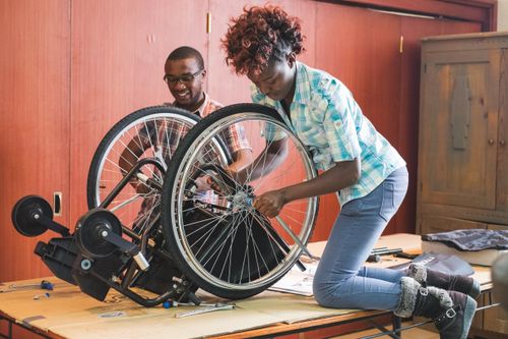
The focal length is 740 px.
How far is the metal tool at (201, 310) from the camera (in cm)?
235.4
